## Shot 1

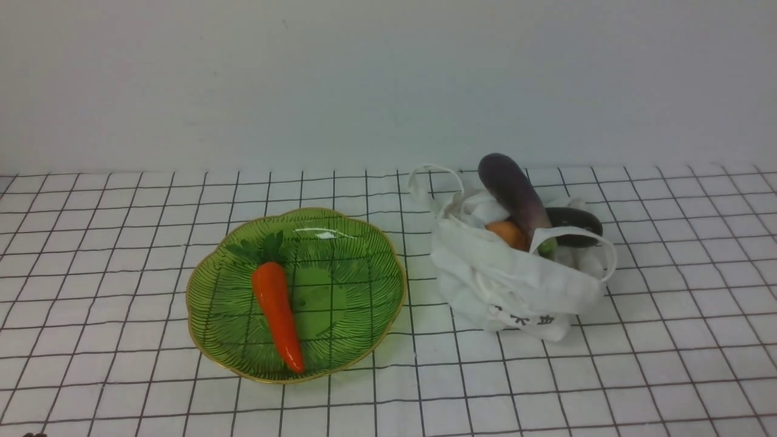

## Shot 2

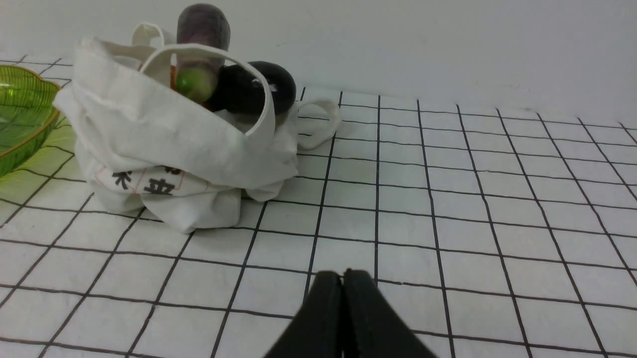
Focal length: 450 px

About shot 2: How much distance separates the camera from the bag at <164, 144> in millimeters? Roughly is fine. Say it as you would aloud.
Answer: two hundred eighty-eight millimetres
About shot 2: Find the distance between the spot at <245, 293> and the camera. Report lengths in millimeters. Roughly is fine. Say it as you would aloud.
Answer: three hundred fourteen millimetres
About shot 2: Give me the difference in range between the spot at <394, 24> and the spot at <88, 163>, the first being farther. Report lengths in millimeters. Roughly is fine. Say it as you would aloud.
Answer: two hundred fifteen millimetres
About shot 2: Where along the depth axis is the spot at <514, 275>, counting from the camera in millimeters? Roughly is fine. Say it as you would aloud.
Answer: three hundred forty-five millimetres
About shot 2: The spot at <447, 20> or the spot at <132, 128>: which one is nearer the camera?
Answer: the spot at <132, 128>
